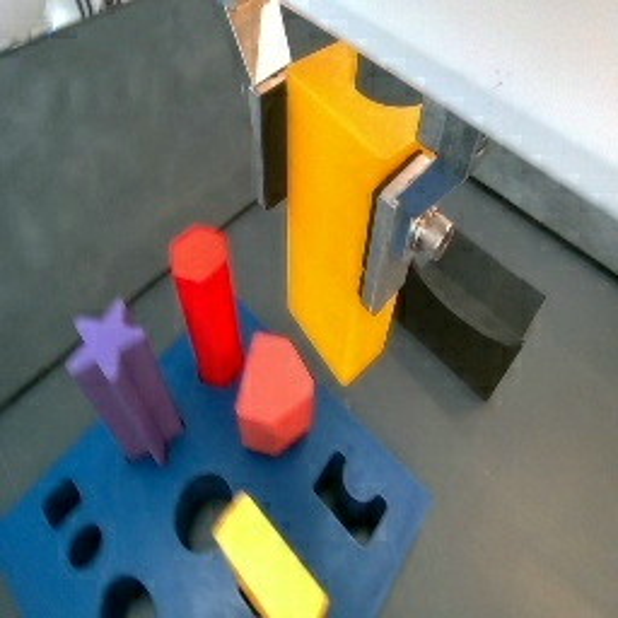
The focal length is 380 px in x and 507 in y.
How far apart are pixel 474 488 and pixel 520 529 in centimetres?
4.2

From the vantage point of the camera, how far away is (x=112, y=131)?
1.319 ft

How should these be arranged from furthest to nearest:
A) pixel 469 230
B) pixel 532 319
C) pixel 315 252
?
pixel 469 230, pixel 532 319, pixel 315 252

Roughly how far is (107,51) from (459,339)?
0.427 meters

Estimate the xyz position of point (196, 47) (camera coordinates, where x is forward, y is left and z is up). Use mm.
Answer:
(449, 126, 238)

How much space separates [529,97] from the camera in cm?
6.2

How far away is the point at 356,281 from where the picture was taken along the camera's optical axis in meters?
0.143

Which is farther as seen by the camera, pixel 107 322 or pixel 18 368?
pixel 18 368

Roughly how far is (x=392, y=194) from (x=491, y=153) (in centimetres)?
48.9

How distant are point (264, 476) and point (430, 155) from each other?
0.225m

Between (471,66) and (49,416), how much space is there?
0.415m

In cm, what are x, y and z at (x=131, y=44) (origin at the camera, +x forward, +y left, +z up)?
(41.0, 18.6, 22.0)

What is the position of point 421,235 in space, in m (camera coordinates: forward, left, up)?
(0.112, -0.035, 0.017)

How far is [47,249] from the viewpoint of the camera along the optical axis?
0.373 meters

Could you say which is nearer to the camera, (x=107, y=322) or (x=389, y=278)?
(x=389, y=278)

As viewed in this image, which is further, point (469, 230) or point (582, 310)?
point (469, 230)

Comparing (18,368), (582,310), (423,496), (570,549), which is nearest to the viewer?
(423,496)

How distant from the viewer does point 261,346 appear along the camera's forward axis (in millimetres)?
281

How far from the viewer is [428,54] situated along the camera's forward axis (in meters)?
0.071

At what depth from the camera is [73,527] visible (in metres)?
0.267

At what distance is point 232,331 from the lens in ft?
0.961

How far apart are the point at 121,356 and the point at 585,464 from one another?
398 mm

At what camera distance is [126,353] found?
0.731ft
